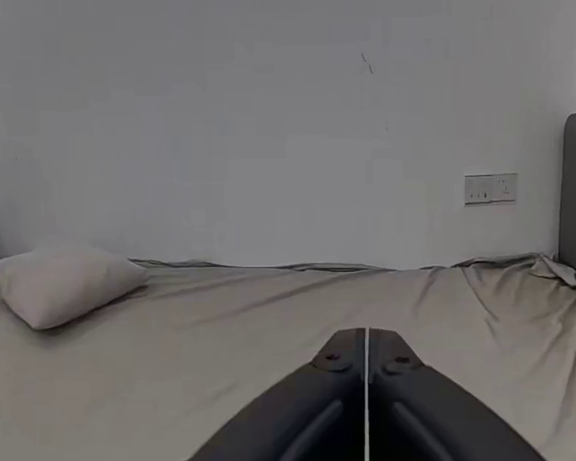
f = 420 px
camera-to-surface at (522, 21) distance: 1.03m
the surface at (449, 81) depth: 1.13m
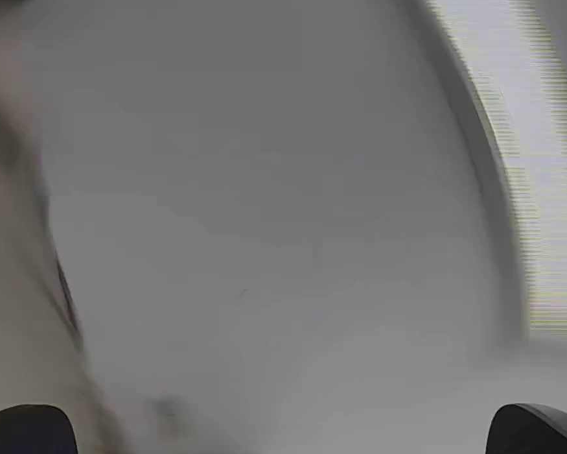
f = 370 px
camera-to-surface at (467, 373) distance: 1.49m
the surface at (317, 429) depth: 1.34m
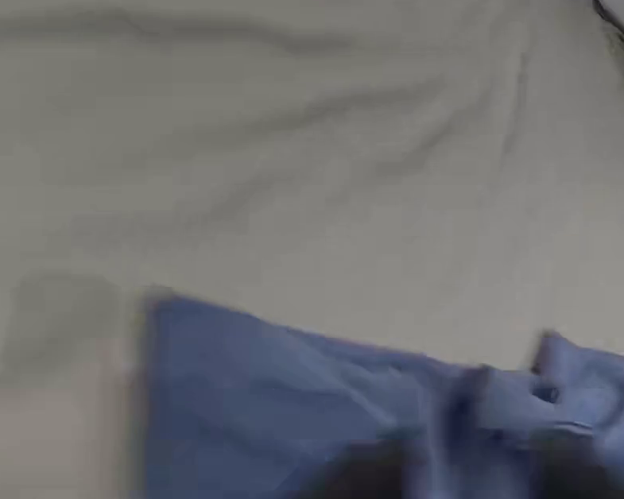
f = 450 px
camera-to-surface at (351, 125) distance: 0.32m
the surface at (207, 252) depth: 0.22m
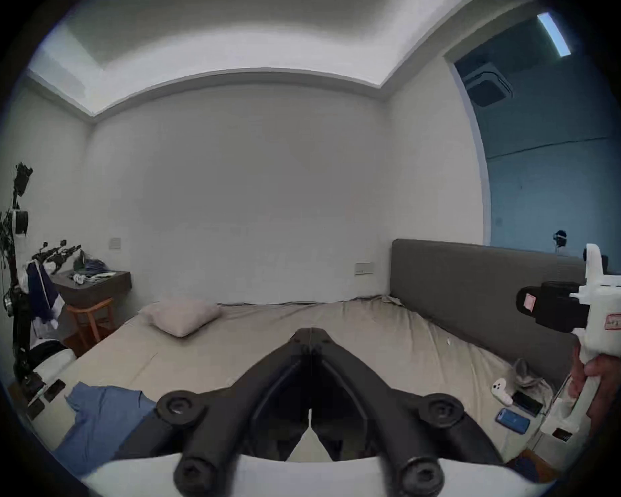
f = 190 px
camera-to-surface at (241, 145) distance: 1.23m
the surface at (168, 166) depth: 1.14m
